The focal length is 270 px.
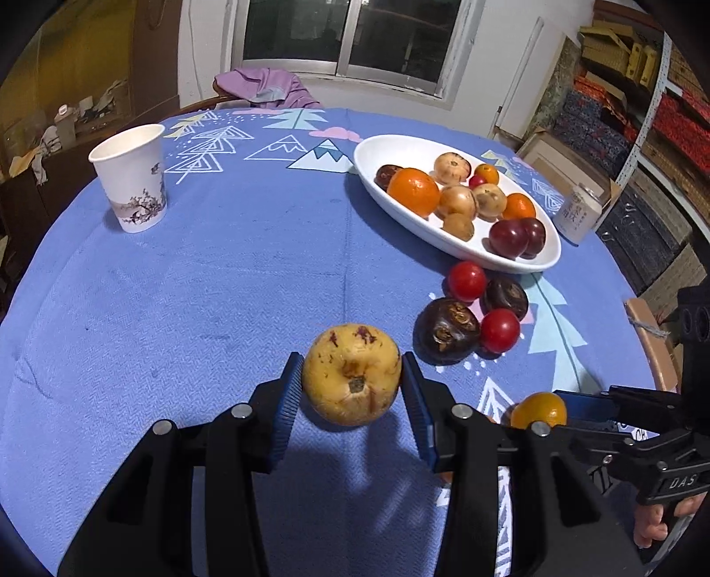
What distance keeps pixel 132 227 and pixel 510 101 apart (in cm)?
169.8

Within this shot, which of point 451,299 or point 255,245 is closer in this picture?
point 451,299

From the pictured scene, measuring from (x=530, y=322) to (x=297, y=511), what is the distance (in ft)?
0.74

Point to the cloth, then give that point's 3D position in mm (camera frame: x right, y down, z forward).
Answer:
(222, 289), at (-87, -2, 170)

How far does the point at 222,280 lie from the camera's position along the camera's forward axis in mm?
174

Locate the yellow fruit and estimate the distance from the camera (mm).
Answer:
(352, 374), 102 mm

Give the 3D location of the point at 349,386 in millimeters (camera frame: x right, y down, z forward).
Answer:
(-1, 37, 102)

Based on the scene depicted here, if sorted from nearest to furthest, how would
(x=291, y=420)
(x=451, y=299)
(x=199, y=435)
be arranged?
1. (x=199, y=435)
2. (x=291, y=420)
3. (x=451, y=299)

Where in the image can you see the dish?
(544, 262)

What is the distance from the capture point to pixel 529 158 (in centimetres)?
115.4

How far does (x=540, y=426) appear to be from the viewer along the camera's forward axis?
6.2 cm

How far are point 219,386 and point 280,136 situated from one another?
0.35 metres

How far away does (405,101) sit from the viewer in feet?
3.65

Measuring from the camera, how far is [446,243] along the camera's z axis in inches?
7.66

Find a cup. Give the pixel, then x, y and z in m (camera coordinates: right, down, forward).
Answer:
(131,178), at (-0.174, -0.091, 0.150)

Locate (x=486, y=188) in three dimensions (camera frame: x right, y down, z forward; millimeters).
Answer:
(154, -118, 267)

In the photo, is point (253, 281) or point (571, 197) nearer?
point (253, 281)

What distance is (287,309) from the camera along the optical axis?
0.557 feet

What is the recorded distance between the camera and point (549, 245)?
9.72 inches

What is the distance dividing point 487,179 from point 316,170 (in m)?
0.23

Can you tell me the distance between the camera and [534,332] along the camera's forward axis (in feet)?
0.64
